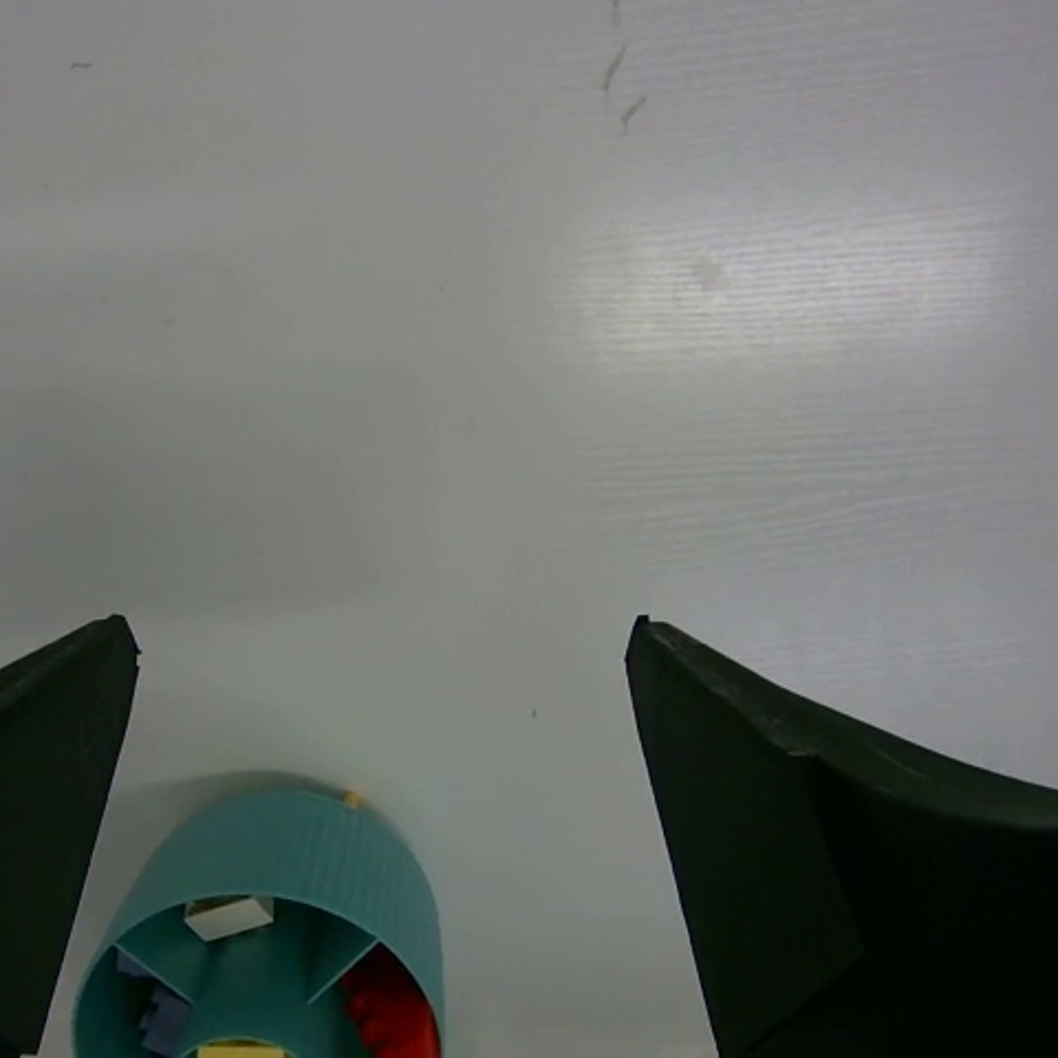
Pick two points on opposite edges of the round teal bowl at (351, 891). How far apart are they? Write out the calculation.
True size: about 13.4 cm
Edge pixels: (113, 922), (437, 922)
Size in pixels = 437 - 113 = 324 px
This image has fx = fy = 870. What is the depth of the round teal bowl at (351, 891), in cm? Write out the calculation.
Depth = focal length * true size / size in pixels = 870 * 13.4 / 324 = 36.0 cm
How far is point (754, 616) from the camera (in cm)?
38.7
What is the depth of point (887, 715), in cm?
39.7
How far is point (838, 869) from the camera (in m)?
0.08
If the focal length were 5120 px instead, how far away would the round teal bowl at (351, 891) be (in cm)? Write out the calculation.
Depth = focal length * true size / size in pixels = 5120 * 13.4 / 324 = 211.8 cm
